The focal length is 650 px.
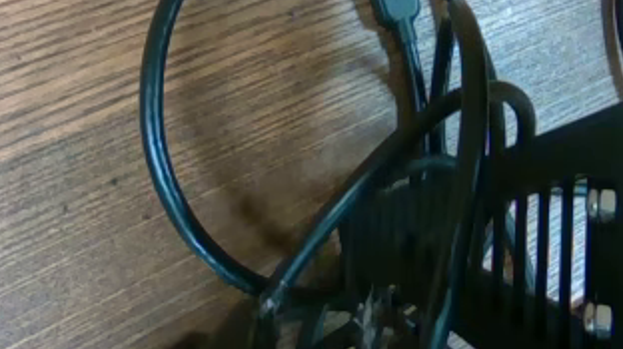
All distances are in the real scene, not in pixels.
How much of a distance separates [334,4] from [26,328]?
0.128 m

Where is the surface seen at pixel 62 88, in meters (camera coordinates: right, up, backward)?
(-0.067, 0.023, -0.174)

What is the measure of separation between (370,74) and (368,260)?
2.72 inches

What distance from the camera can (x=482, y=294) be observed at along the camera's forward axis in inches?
5.60

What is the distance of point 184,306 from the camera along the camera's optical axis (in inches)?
7.54

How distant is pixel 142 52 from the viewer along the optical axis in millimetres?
172

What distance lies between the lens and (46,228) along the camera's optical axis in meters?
0.175

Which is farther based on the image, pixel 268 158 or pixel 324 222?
pixel 268 158

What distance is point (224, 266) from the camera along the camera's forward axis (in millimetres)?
182

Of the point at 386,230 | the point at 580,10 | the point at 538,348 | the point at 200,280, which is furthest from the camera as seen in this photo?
the point at 580,10

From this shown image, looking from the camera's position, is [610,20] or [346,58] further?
[610,20]

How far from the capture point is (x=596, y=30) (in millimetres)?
250

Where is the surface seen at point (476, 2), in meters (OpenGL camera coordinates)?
(0.059, 0.062, -0.226)

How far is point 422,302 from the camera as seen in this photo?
151mm

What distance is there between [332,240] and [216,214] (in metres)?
0.038

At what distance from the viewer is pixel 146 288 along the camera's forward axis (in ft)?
0.613

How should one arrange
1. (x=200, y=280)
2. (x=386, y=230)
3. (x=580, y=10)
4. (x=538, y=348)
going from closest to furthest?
(x=538, y=348) → (x=386, y=230) → (x=200, y=280) → (x=580, y=10)

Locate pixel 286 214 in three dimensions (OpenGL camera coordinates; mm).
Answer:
(-8, -12, -202)

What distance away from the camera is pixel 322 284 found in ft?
0.668

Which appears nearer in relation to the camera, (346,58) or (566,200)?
(566,200)

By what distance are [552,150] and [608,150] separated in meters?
0.012

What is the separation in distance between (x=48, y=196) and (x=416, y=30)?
0.413ft
